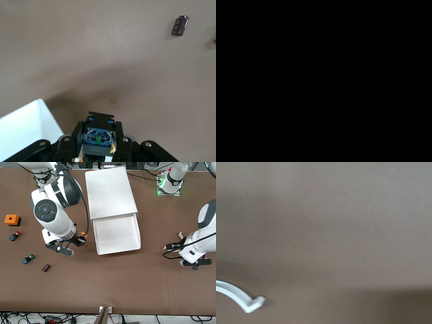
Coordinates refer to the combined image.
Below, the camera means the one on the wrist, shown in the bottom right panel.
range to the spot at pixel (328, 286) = 456 millimetres
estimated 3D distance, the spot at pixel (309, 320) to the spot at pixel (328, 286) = 64 millimetres
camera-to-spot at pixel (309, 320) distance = 465 millimetres
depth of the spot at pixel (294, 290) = 454 millimetres
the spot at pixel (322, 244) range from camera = 442 millimetres
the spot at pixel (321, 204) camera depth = 431 millimetres
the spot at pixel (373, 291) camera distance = 461 millimetres
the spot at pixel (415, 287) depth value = 462 millimetres
